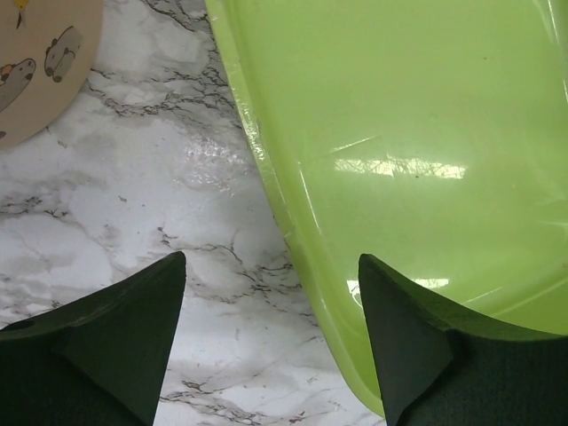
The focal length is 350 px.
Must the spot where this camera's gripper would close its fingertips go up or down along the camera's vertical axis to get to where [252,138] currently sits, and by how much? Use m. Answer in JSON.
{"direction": "up", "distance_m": 0.058}

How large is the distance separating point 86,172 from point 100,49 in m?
0.085

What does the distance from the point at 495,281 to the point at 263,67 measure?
25.2 cm

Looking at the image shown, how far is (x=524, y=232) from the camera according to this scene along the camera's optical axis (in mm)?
285

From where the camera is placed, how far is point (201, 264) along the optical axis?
0.844 ft

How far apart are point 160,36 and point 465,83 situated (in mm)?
228

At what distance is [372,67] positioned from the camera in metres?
0.257

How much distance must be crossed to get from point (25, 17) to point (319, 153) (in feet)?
0.589

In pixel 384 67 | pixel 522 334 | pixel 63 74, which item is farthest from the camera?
pixel 384 67

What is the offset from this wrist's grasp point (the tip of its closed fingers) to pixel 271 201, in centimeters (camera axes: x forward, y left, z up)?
(3.2, 0.1, 2.7)

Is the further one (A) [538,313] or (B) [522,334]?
(A) [538,313]

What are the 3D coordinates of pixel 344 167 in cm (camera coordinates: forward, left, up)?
(26.2, -4.4, 3.8)

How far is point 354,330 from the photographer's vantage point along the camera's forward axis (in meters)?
0.268

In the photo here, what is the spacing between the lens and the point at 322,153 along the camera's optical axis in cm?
25.9

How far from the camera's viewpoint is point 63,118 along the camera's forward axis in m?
0.236

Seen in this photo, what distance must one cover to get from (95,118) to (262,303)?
0.583 ft

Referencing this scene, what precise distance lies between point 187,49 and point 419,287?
224mm

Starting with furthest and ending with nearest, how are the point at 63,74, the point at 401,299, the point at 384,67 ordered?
the point at 384,67 → the point at 63,74 → the point at 401,299

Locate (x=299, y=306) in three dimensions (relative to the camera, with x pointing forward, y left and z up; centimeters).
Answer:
(26.9, -1.0, -6.9)

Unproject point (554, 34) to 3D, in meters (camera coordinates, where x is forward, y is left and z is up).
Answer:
(0.271, -0.210, 0.144)

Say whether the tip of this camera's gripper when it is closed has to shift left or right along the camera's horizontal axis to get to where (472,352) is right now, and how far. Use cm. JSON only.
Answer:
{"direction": "right", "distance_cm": 3.8}

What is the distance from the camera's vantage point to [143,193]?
0.811 feet

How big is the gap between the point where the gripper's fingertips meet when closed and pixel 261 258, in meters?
0.114

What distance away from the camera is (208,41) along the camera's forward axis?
0.242 meters

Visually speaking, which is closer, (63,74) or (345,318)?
(63,74)

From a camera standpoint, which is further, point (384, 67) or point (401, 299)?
point (384, 67)

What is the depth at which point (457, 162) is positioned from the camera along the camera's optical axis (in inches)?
10.72
